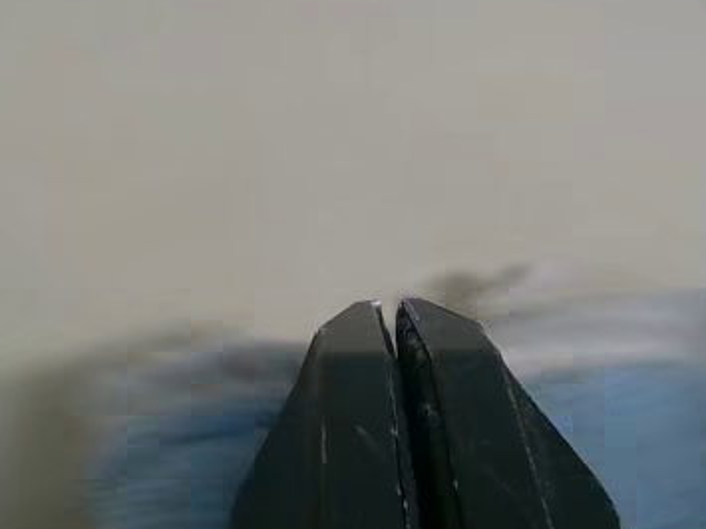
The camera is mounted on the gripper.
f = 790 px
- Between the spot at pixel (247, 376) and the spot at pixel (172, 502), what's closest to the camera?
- The closer one is the spot at pixel (172, 502).
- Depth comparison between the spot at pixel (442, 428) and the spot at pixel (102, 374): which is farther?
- My answer is the spot at pixel (102, 374).
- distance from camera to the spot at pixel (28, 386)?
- Roughly 96 millimeters from the viewpoint.
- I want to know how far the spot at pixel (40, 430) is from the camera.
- 92 millimeters.
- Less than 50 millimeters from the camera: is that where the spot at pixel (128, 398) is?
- No.
